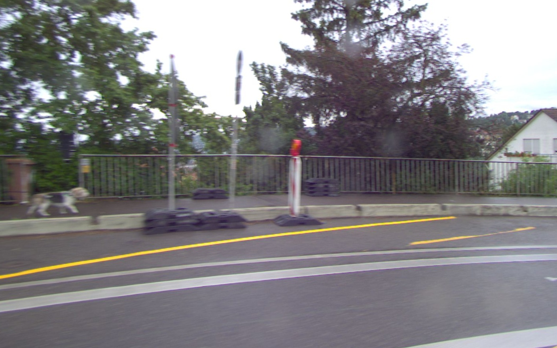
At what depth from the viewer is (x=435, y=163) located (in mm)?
13336

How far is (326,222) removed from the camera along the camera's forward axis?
7.29m

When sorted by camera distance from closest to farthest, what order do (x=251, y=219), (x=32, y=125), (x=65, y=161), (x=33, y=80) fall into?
(x=251, y=219), (x=32, y=125), (x=65, y=161), (x=33, y=80)

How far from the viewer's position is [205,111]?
1177 cm

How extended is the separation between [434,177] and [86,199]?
9.64 metres

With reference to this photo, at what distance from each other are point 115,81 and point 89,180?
252 centimetres

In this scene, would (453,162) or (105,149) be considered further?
(453,162)

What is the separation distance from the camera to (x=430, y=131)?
37.5ft

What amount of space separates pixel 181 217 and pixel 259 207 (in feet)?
5.24

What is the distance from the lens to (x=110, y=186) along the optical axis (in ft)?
33.3

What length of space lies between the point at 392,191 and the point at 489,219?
13.3ft

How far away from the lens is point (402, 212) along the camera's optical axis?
8081 millimetres

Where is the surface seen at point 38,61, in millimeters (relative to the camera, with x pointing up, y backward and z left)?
(2774, -9814, 6175)

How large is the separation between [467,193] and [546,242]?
5.37 m

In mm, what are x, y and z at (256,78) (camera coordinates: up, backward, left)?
(3877, -16167, 945)

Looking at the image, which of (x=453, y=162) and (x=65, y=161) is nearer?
(x=65, y=161)

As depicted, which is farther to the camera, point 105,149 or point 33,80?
point 33,80

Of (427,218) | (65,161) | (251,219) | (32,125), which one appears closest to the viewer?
(251,219)

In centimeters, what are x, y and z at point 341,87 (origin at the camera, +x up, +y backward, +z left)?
(240, -1119, -184)

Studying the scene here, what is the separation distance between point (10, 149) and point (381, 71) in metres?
9.38

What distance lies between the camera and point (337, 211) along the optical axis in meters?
7.66

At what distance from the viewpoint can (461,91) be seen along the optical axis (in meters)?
11.2

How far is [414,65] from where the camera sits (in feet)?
41.1
